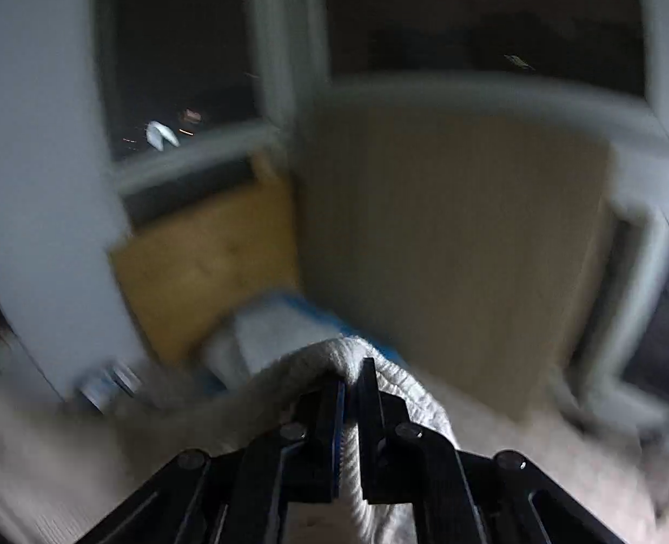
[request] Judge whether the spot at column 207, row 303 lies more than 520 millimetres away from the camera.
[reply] yes
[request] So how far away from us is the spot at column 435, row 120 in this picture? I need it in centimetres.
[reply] 43.2 centimetres
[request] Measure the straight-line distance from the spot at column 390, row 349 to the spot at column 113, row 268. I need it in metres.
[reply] 0.601 metres
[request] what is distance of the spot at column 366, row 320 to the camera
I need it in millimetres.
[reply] 638 millimetres
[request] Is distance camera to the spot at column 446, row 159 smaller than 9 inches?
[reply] no
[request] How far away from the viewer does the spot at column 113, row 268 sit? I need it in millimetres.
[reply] 604 millimetres
